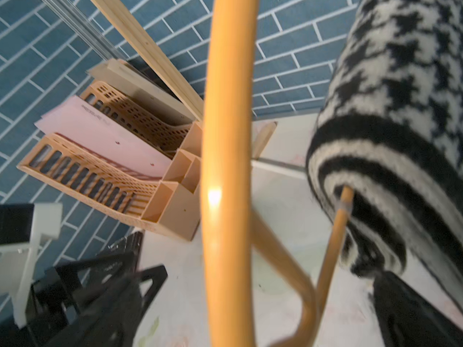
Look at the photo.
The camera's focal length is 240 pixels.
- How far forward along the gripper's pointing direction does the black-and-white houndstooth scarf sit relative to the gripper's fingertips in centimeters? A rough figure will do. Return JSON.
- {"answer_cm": 6}
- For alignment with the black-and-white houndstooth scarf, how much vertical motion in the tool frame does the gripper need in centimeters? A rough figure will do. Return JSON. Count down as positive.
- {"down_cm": -6}
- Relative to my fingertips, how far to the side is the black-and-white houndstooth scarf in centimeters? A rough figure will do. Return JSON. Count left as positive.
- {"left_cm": -7}
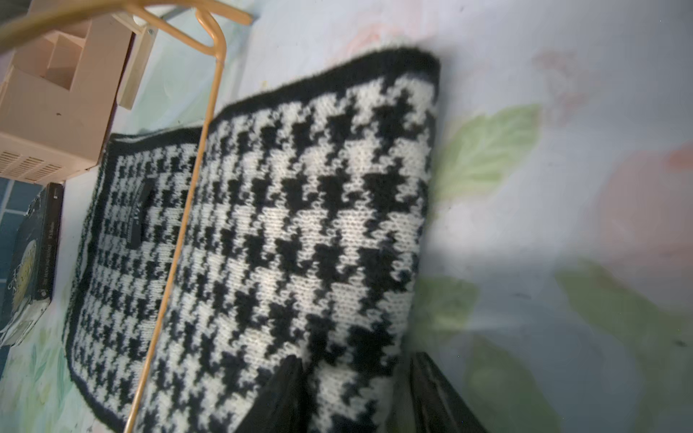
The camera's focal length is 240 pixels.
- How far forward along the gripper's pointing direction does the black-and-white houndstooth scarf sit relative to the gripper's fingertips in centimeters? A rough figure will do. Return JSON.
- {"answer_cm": 3}
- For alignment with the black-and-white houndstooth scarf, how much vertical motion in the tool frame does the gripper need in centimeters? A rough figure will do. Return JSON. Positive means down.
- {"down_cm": -2}
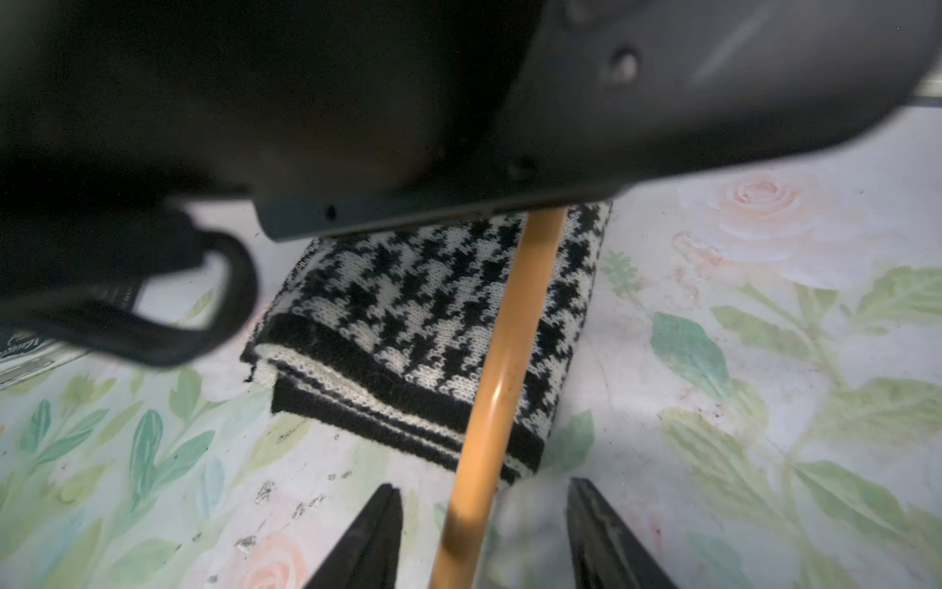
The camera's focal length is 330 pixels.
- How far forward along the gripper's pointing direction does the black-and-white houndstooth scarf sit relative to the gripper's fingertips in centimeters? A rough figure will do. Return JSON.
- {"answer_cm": 6}
